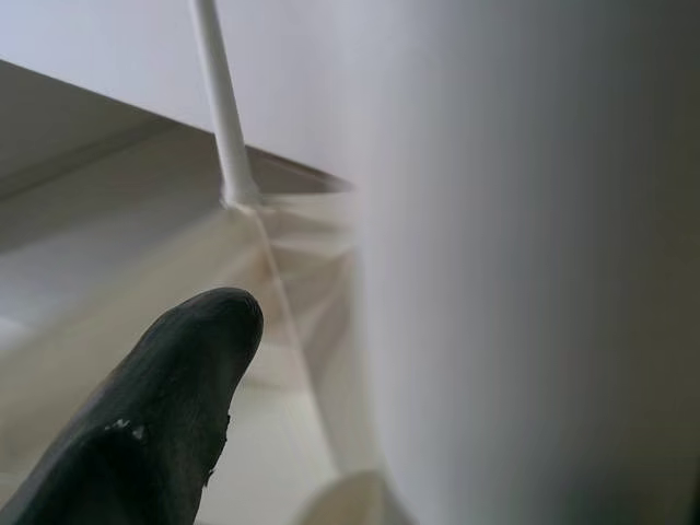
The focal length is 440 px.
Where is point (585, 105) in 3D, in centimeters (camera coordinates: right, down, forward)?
(7.1, -4.5, 13.2)

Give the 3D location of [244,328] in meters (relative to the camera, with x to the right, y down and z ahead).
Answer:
(-0.017, 0.012, 0.073)

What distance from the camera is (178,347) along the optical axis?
0.066 m

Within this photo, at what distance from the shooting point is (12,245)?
0.856 meters

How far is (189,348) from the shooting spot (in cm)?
6.6

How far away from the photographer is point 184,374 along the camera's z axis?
70 millimetres

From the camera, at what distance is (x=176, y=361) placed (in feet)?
0.217

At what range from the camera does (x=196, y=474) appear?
0.071 m

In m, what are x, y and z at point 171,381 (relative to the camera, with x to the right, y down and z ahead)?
(-0.029, 0.020, 0.070)

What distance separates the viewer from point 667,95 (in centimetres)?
12.5

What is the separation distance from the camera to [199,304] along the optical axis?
0.232 feet

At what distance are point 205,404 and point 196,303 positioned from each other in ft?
0.056

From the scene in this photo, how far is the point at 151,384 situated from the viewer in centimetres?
6.8
